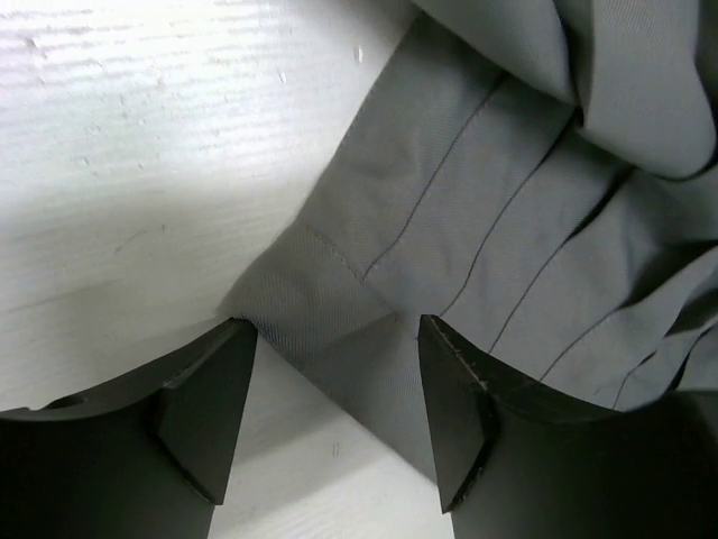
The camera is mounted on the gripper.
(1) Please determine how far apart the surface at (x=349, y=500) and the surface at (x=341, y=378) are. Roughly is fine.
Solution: 7 centimeters
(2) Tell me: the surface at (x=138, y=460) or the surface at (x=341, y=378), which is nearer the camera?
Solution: The surface at (x=138, y=460)
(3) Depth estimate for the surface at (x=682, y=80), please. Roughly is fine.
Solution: 15 centimeters
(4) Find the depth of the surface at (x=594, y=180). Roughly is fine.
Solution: 20 centimeters
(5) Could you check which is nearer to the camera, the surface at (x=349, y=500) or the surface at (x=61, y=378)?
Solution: The surface at (x=61, y=378)
